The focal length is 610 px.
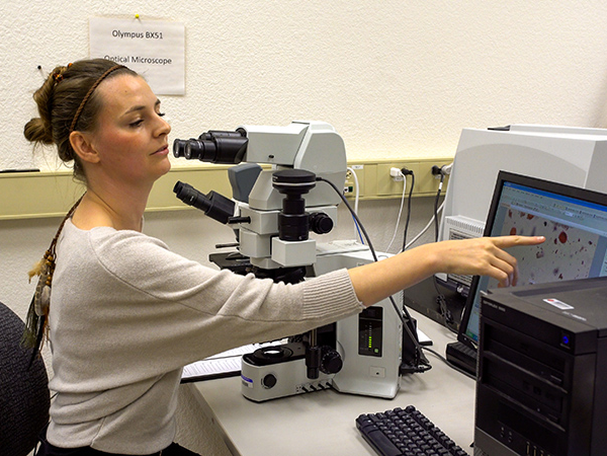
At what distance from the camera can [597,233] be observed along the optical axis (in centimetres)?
92

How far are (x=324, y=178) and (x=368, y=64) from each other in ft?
3.24

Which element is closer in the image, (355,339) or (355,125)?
(355,339)

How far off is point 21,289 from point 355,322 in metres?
1.08

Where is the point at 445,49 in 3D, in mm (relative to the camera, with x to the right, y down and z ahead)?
(517, -649, 2215)

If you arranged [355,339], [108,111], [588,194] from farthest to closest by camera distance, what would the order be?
[355,339] > [108,111] > [588,194]

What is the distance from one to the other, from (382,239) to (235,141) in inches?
47.3

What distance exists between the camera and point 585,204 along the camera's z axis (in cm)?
95

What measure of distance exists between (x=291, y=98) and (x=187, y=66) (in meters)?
0.36

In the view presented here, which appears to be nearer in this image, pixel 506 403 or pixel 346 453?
pixel 506 403

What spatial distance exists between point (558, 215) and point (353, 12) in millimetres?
1304

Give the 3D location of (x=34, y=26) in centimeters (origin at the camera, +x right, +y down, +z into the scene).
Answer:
(-75, -56, 171)

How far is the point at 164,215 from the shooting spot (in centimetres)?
194

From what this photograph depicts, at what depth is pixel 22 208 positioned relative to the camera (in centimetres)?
174

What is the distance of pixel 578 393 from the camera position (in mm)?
636

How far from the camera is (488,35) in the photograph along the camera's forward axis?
7.44 ft

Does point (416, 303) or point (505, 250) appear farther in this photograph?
point (416, 303)

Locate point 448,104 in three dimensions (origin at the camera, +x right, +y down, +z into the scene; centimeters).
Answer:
(54, -46, 226)

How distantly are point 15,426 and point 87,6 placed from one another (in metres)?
1.18

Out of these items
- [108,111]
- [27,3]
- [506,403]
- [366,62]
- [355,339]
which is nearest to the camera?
[506,403]

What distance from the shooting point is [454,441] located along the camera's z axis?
3.55ft

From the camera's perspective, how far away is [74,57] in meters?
1.77

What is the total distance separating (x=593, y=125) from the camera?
2.52 m
